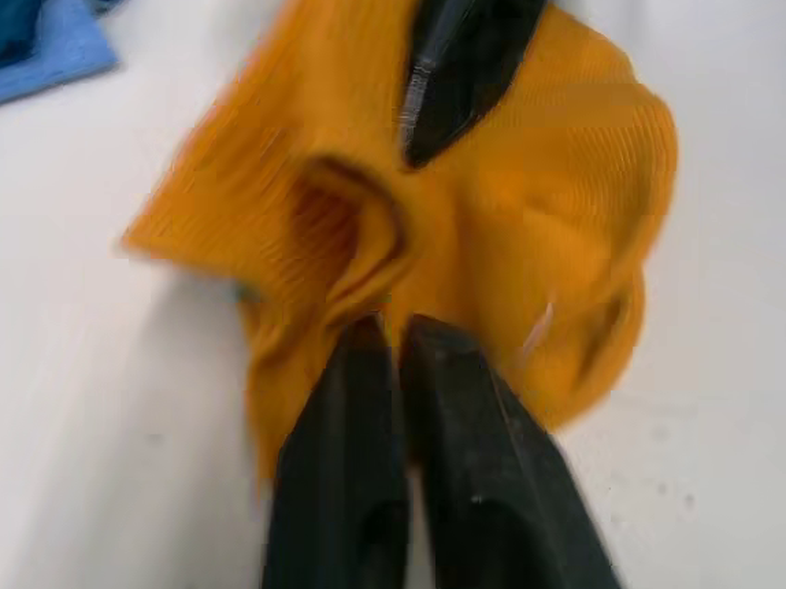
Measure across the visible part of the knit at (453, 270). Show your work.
Physical span ≈ 8.9 cm
Opposite edges: (210, 111), (616, 376)
Apparent span = √((616 − 210)² + (376 − 111)²) = 485 px
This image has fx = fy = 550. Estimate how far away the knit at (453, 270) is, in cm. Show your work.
Distance = focal length × physical span ÷ apparent span = 550 × 8.9 ÷ 485 = 10.1 cm
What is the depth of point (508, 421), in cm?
6.7
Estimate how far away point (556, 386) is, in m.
0.098
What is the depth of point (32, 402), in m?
0.111
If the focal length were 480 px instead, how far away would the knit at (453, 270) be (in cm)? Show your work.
Distance = focal length × physical span ÷ apparent span = 480 × 8.9 ÷ 485 = 8.8 cm
